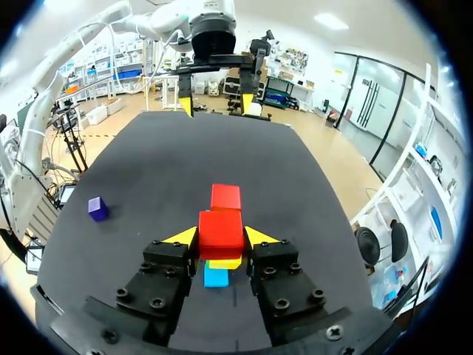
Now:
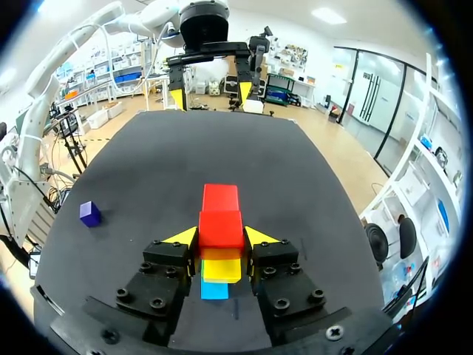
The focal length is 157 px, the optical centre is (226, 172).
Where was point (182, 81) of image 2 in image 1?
[190, 89]
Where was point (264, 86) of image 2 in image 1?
[263, 89]
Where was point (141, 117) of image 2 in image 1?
[144, 116]
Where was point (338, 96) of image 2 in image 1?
[337, 101]
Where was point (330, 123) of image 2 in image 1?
[327, 128]
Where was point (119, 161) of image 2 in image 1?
[123, 159]
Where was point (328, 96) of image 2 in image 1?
[326, 101]
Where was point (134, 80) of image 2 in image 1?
[134, 77]
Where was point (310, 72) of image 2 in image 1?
[310, 76]
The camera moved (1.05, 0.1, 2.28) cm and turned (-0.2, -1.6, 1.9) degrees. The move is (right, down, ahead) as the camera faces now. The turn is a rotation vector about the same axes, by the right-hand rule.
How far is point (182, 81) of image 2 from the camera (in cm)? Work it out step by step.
Match in image 1: (190, 89)
Lens distortion: too large to triangulate
Depth ≈ 20.6 cm
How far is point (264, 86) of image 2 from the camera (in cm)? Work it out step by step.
Match in image 1: (263, 89)
Lens distortion: too large to triangulate
Depth ≈ 323.7 cm
